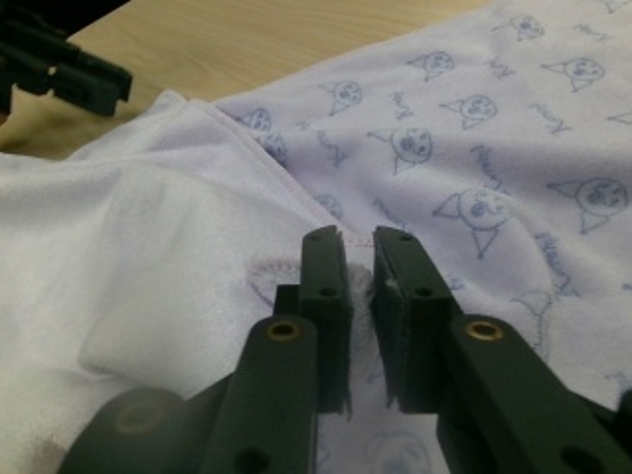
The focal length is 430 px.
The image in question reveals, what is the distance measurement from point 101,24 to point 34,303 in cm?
41.0

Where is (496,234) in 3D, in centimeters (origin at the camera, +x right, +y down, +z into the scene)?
(7.1, -0.1, 16.9)

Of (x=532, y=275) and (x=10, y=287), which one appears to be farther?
(x=10, y=287)

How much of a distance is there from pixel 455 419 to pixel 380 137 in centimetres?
17.2

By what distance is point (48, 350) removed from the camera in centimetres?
19.8

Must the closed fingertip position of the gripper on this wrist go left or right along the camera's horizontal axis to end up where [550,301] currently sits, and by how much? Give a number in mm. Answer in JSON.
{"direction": "right", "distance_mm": 71}

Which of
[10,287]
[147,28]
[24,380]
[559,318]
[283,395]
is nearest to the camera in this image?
[283,395]

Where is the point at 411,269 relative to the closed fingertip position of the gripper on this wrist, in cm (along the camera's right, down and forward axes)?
(1.0, -0.2, -2.4)

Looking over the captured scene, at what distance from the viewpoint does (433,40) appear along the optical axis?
26.9 centimetres

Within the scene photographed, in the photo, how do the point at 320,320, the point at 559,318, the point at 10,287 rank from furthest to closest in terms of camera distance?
the point at 10,287 → the point at 559,318 → the point at 320,320

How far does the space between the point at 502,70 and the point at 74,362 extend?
26.0 cm

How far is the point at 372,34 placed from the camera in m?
0.315

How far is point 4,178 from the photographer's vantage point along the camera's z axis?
0.889 feet

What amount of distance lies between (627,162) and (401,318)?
14.5 centimetres

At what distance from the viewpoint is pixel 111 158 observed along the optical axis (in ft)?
0.881

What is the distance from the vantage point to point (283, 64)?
32.5 cm

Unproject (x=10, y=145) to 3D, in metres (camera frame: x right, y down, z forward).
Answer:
(-0.266, -0.080, 0.372)

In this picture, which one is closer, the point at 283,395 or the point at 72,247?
the point at 283,395

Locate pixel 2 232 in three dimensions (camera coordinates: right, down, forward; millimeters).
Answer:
(-195, -3, 266)

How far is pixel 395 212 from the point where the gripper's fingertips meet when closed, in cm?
9.5

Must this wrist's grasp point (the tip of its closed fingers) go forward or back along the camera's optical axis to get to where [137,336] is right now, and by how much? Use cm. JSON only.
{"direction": "forward", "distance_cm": 5.0}

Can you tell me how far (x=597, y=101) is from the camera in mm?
198

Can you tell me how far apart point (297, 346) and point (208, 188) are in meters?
0.163

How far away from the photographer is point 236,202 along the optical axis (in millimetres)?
207

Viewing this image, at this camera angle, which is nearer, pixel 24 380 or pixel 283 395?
pixel 283 395

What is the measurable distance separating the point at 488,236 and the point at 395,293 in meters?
0.102

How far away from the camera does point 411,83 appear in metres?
0.251
